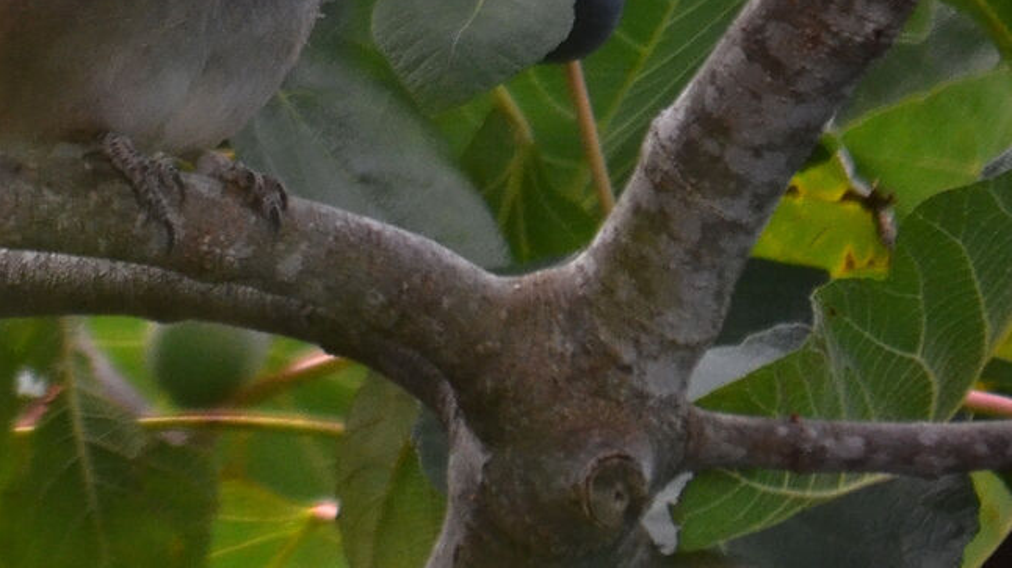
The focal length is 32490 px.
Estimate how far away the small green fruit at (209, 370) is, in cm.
1055.7
